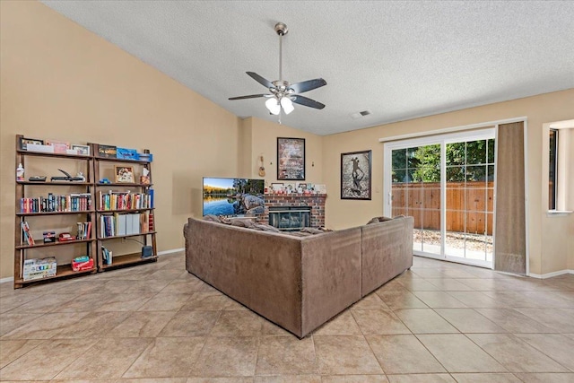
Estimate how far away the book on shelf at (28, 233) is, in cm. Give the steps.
Opposite edges: (21, 221), (30, 245)
Actual size ≈ 31.6 cm
Apparent size = sqrt((30 - 21)^2 + (245 - 221)^2) = 26 px
Focal length ≈ 250 px
Distance = focal length * actual size / apparent size = 250 * 31.6 / 26 = 303.8 cm
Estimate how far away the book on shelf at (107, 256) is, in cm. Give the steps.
Opposite edges: (106, 247), (107, 265)
Actual size ≈ 26.1 cm
Apparent size = sqrt((107 - 106)^2 + (265 - 247)^2) = 18 px
Distance = focal length * actual size / apparent size = 250 * 26.1 / 18 = 362.5 cm
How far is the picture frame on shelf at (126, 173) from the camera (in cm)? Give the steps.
Opposite edges: (114, 174), (134, 174)
Actual size ≈ 30.9 cm
Apparent size = 134 - 114 = 20 px
Distance = focal length * actual size / apparent size = 250 * 30.9 / 20 = 386.2 cm
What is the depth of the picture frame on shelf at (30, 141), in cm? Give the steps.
Opposite edges: (19, 140), (43, 144)
Actual size ≈ 29.7 cm
Apparent size = sqrt((43 - 19)^2 + (144 - 140)^2) = 24 px
Distance = focal length * actual size / apparent size = 250 * 29.7 / 24 = 309.4 cm
